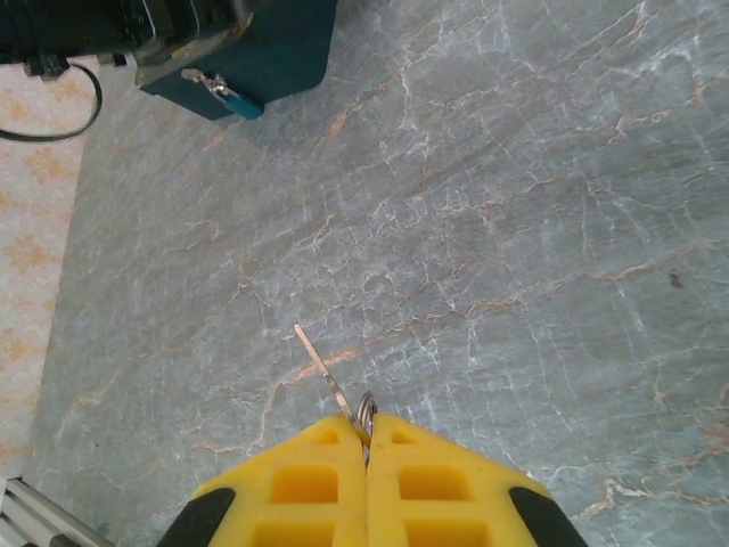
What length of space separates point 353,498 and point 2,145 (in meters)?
0.83

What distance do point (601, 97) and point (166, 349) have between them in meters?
0.40

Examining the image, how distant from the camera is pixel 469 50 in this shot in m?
0.27

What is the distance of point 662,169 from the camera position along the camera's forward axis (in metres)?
0.19

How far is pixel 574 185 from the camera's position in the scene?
0.22 meters

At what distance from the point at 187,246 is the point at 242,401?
17.6 cm

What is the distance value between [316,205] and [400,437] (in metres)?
0.26

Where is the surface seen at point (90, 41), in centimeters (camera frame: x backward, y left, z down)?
(-20.7, 13.1, -10.7)

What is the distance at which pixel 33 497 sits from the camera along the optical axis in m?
0.56

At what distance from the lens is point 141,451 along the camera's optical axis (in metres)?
0.42

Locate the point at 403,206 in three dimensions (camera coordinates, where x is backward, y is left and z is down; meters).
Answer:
(-0.280, -0.022, -0.039)

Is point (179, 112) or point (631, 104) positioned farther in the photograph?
point (179, 112)

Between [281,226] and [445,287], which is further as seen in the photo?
[281,226]

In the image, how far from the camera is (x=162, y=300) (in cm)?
44.7

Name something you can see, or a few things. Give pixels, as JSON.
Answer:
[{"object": "key", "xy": [321, 369]}]

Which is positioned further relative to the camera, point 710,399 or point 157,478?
point 157,478

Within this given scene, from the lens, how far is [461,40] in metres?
0.27

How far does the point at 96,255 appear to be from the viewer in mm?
576
